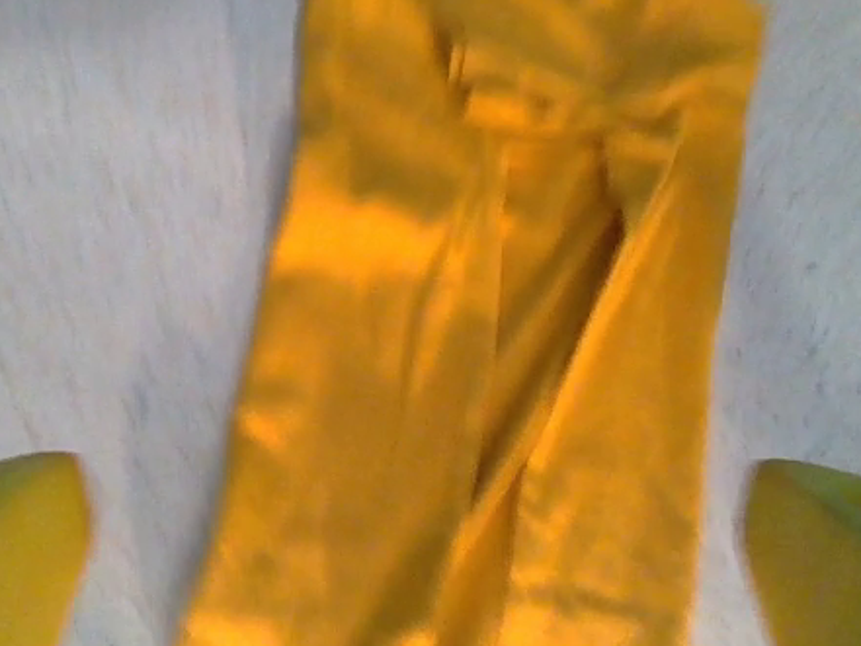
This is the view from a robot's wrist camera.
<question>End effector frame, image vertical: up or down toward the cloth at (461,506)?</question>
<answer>down</answer>
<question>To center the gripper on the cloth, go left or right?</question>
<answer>right</answer>
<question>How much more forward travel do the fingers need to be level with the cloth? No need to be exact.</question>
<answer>16 centimetres</answer>
